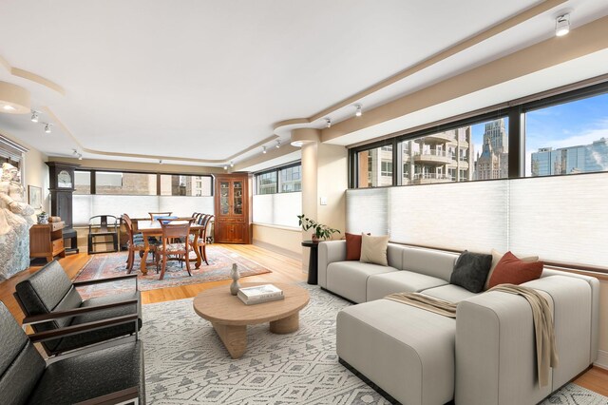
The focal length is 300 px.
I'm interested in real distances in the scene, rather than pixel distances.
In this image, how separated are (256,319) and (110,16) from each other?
249 cm

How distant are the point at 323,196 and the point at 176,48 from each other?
3233 millimetres

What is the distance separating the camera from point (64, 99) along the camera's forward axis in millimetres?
3746

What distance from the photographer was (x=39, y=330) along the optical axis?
1.89 metres

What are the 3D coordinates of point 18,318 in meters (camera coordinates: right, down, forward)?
(-3.20, 1.30, 3.32)

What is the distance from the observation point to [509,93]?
293cm

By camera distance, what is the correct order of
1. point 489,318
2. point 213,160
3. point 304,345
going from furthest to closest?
1. point 213,160
2. point 304,345
3. point 489,318

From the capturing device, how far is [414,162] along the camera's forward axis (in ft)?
14.3

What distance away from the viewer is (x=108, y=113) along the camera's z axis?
4.43 m

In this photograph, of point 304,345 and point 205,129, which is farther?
point 205,129

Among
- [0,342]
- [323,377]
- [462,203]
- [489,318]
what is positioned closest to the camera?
[0,342]

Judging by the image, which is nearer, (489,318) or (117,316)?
(489,318)

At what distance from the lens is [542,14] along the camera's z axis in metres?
2.02

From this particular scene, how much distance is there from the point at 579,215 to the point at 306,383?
8.79 feet

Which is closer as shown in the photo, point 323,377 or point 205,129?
point 323,377

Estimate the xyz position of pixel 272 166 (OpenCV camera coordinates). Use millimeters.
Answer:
(-888, -994, 8242)

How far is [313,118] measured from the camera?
4645mm

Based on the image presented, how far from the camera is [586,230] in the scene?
2.53 m

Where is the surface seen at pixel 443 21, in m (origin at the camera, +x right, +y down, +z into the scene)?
(1.03, -1.34, 2.20)

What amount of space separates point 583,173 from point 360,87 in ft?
7.47

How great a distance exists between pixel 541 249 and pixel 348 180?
317 centimetres

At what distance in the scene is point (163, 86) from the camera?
3.43 m

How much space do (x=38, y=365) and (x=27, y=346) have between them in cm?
11
